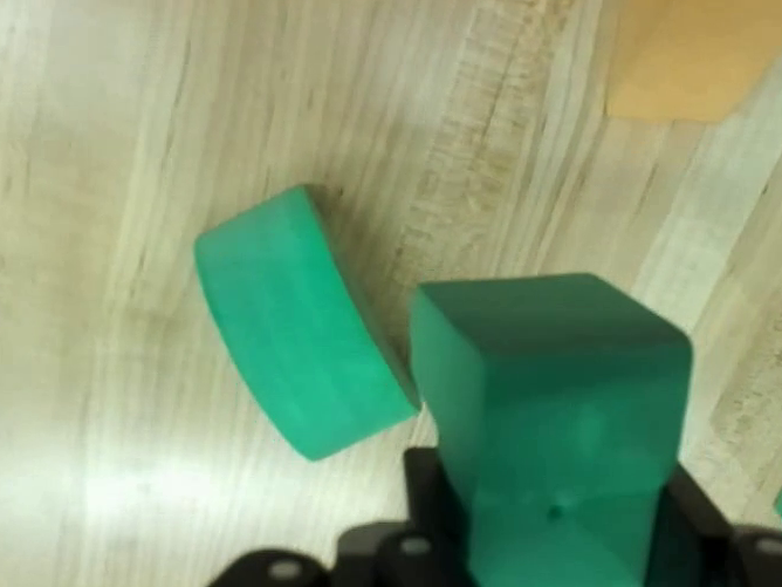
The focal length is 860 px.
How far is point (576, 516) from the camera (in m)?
0.146
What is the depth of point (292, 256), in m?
0.231
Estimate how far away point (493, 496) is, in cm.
14.2
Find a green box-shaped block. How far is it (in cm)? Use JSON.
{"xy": [576, 398], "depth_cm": 13.6}
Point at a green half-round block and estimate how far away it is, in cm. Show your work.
Position in the image: (307, 323)
Edge pixels: (238, 213), (359, 441)
Size in the image = √((359 − 238)² + (441 − 213)²) = 258 px
Physical size ≈ 7.4 cm
Distance = focal length × physical size ÷ size in the image = 860 × 7.4 ÷ 258 = 24.7 cm
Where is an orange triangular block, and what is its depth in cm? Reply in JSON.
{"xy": [699, 54], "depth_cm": 22.8}
